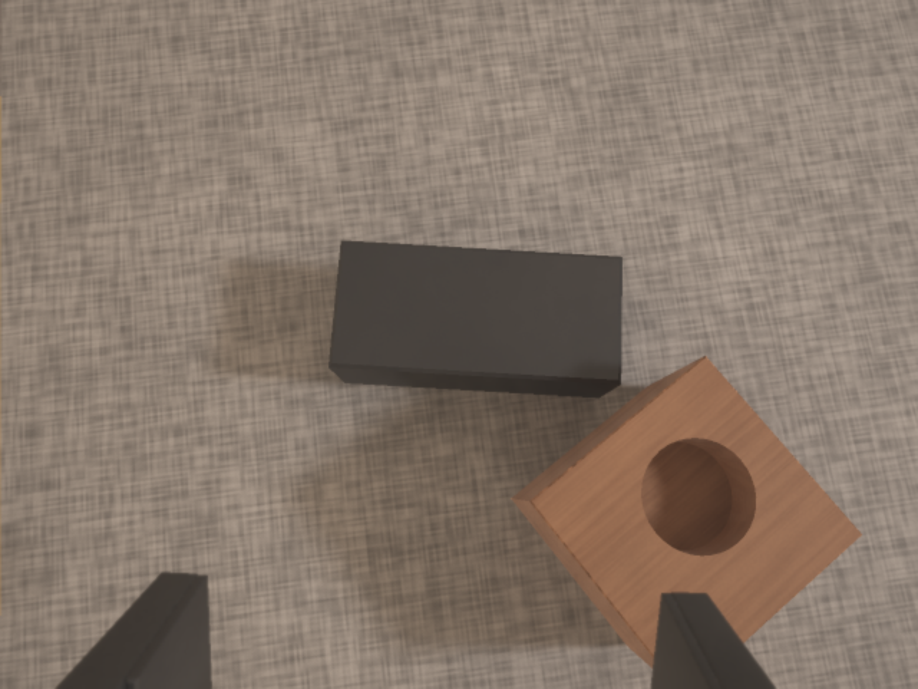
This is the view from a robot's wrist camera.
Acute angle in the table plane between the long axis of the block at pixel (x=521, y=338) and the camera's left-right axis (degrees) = 3
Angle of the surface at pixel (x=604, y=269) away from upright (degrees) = 90
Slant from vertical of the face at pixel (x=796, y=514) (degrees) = 90
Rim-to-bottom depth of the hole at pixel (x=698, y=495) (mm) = 16
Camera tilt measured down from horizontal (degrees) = 78
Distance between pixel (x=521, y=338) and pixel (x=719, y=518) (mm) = 78
